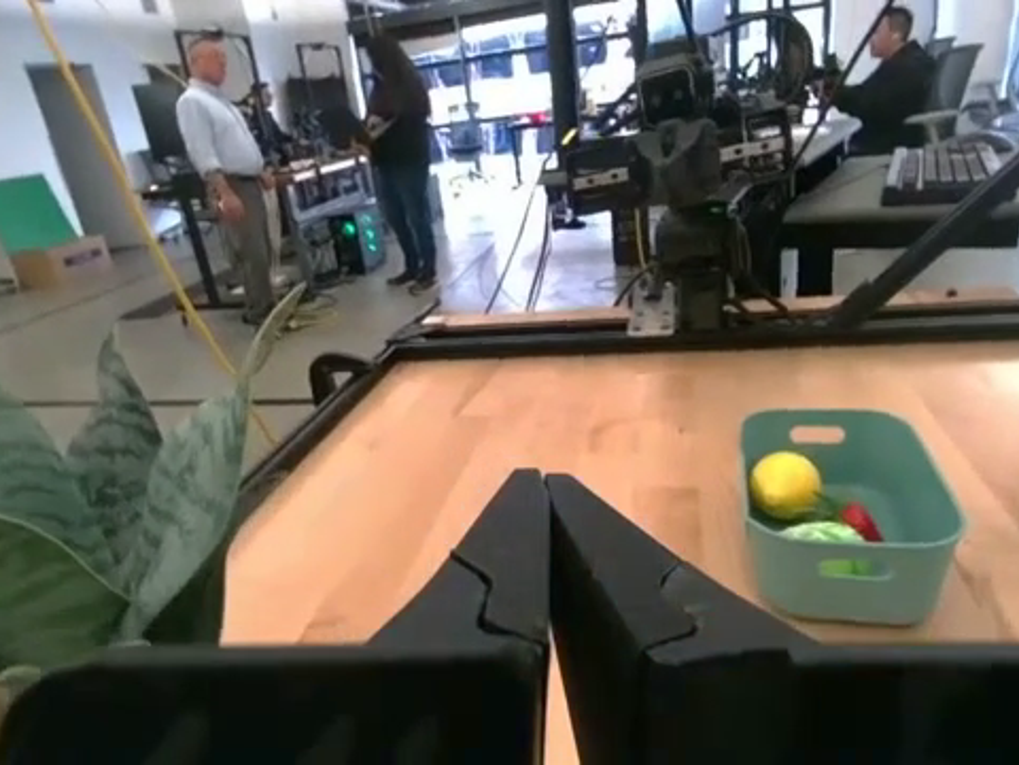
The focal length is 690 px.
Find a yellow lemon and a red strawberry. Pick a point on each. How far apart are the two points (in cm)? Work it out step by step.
Yellow lemon: pixel (786, 477), depth ~ 43.3 cm
Red strawberry: pixel (856, 519), depth ~ 40.2 cm
Offset across the image ~ 3.5 cm
Depth offset = 43.3 - 40.2 = 3.1 cm
Distance = sqrt(offset across the image**2 + depth offset**2) = sqrt(3.5**2 + 3.1**2) = 4.7 cm
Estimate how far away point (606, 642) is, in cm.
7.1
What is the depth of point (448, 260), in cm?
416.1
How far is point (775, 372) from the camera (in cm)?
66.6
